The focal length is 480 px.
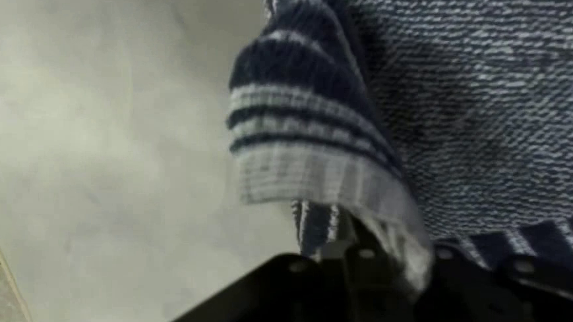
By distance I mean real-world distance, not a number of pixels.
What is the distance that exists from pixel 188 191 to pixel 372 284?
0.204 metres

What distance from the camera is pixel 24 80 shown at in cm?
30.2

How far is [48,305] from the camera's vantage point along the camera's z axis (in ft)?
1.247

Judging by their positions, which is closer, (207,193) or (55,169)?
(207,193)

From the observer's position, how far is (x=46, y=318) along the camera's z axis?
387 millimetres

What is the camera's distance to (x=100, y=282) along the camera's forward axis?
35.1 cm

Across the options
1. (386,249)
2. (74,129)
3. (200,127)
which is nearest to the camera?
(386,249)

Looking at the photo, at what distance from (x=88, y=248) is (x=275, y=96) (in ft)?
0.825

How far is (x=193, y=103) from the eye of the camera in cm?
27.0

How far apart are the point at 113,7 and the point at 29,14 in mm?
58

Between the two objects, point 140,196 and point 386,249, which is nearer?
point 386,249

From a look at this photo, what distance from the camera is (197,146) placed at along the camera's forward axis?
0.280 meters

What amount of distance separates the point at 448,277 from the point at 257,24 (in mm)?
167

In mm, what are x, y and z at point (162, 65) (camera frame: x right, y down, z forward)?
(-68, -52, 267)

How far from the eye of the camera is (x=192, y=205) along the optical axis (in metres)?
0.297

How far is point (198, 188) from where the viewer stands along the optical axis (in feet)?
0.955

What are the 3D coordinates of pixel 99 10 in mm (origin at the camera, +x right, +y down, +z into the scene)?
(-101, -81, 267)

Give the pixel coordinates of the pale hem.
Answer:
(324, 171)
